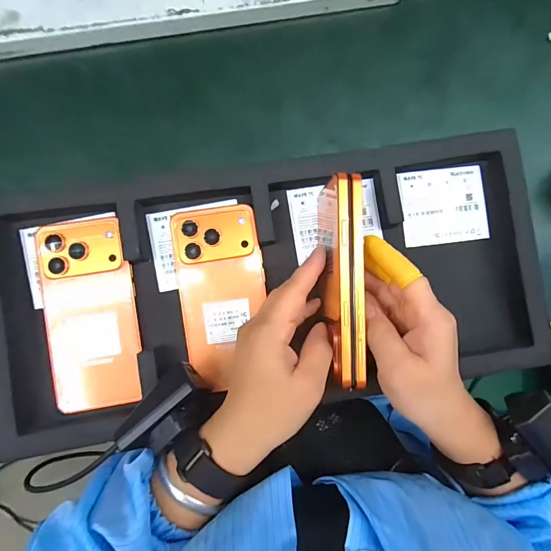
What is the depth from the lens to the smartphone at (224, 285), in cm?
32.7
